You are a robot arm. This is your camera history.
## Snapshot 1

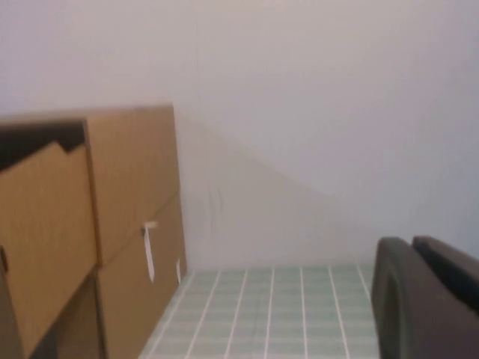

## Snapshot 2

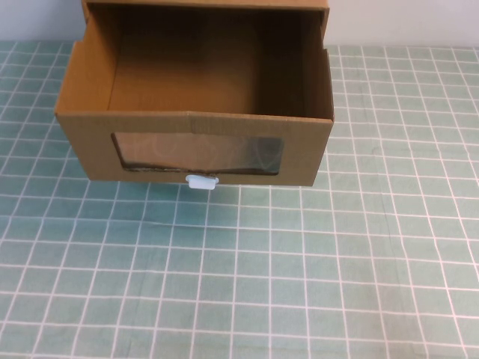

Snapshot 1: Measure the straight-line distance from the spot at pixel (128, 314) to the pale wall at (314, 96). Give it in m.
0.432

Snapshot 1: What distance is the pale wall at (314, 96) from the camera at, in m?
0.720

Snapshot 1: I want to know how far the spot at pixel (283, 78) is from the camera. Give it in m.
0.714

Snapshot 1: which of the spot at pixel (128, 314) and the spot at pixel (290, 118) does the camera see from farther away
spot at pixel (290, 118)

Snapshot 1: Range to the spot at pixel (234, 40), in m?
0.703

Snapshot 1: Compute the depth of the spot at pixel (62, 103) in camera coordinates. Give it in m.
0.746

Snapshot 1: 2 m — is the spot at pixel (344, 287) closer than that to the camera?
Yes.

